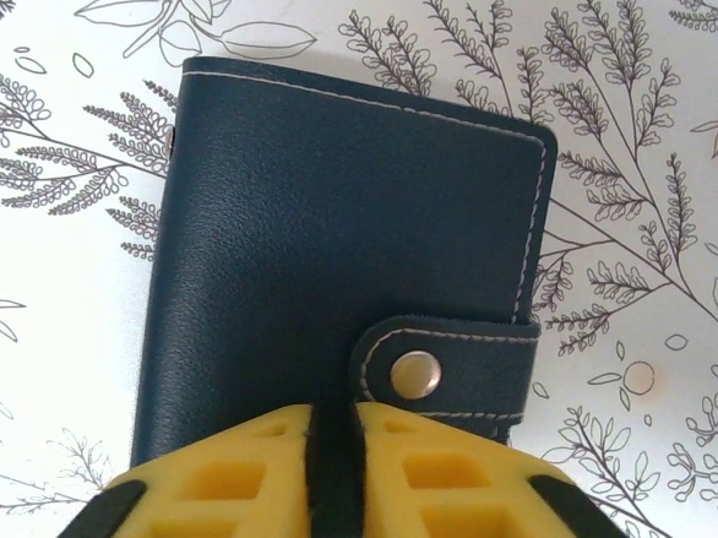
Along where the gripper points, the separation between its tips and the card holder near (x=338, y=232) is 0.019 m.
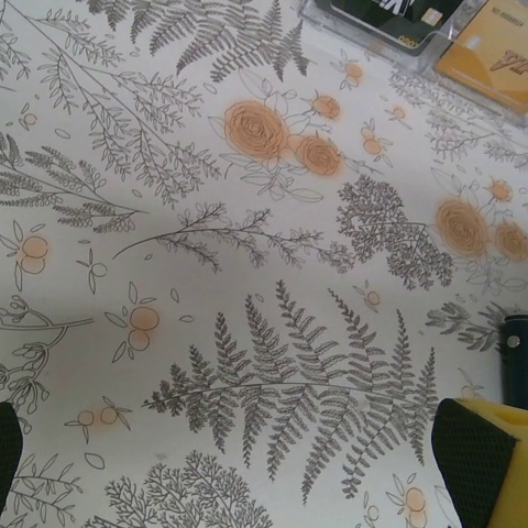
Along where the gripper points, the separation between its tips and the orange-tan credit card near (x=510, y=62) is 0.267 m.
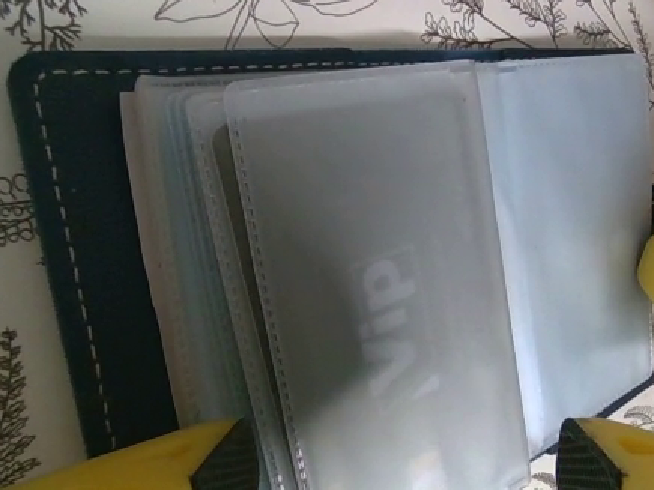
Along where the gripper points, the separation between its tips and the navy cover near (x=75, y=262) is 0.007 m.
